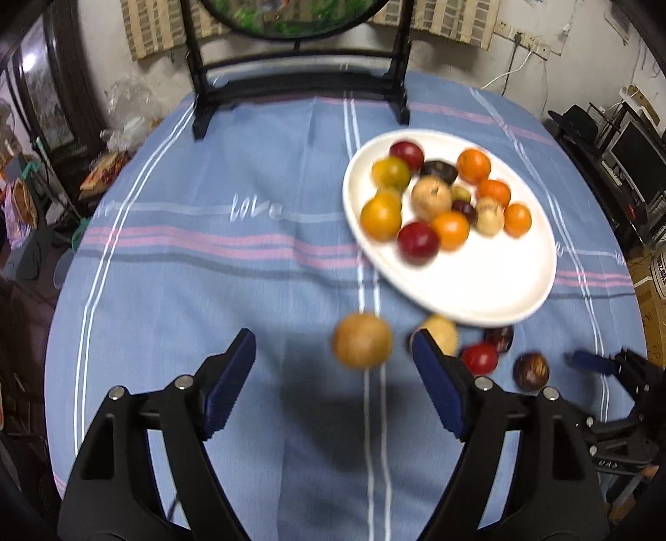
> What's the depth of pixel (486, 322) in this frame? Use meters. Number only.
0.170
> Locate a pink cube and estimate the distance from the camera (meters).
Not in this picture.
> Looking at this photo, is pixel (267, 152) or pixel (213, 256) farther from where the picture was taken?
pixel (267, 152)
